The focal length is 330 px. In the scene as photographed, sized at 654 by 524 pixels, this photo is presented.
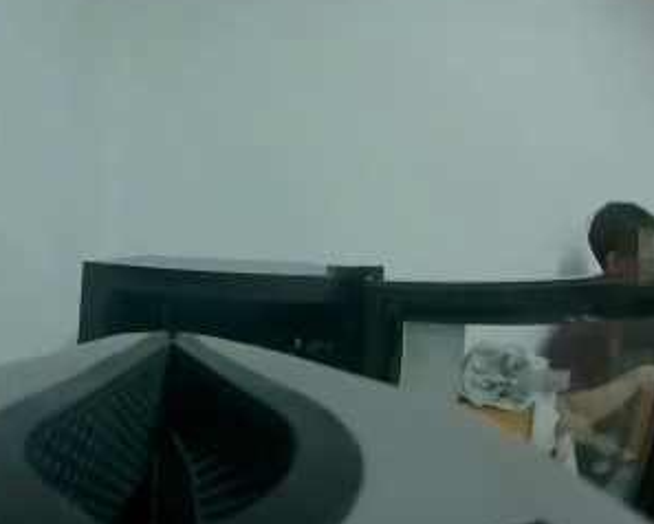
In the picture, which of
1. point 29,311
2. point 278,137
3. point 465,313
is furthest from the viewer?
point 278,137

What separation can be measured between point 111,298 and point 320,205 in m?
0.653

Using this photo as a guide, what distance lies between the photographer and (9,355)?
52.7cm

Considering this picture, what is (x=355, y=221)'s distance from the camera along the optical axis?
959mm

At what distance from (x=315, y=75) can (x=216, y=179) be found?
43.1cm

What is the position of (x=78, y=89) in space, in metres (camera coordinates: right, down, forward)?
(-0.694, -0.493, 0.683)

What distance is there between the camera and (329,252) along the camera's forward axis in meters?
0.943

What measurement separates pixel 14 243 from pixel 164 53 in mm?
699

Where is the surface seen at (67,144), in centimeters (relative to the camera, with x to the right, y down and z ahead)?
(-68.9, -30.3, 67.0)

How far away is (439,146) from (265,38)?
0.617 meters

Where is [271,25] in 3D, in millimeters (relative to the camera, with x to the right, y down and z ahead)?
(-116, -713, 860)

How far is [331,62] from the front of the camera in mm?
917

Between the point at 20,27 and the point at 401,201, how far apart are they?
3.655ft

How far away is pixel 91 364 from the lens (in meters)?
0.076

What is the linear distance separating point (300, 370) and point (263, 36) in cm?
103.8

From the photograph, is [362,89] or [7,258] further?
[362,89]

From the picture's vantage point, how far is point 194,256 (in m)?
0.843

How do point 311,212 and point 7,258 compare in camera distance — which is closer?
point 7,258

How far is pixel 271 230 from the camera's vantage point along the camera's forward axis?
89.5 cm

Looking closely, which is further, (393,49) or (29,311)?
(393,49)

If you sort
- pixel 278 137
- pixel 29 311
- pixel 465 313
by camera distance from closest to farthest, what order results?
pixel 465 313 → pixel 29 311 → pixel 278 137

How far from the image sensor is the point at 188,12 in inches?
30.77

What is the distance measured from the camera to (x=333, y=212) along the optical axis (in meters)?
0.939
